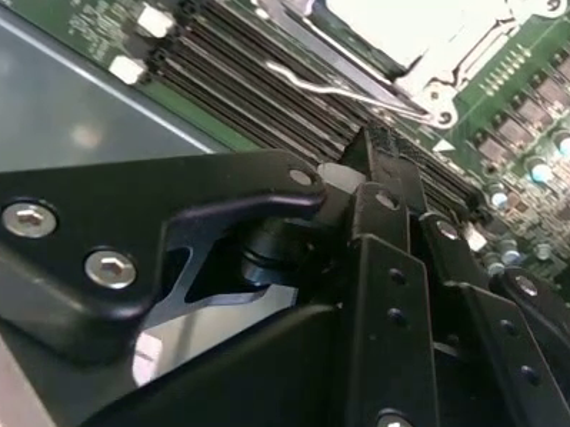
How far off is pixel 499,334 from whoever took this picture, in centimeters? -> Approx. 8.7 centimeters.
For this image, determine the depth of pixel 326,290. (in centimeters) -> Approx. 10.1 centimeters.
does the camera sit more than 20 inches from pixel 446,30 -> Nope.
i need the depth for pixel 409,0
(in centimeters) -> Approx. 18.4 centimeters.
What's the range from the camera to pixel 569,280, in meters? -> Approx. 0.250 meters.
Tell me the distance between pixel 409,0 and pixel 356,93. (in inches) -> Approx. 1.6 inches.
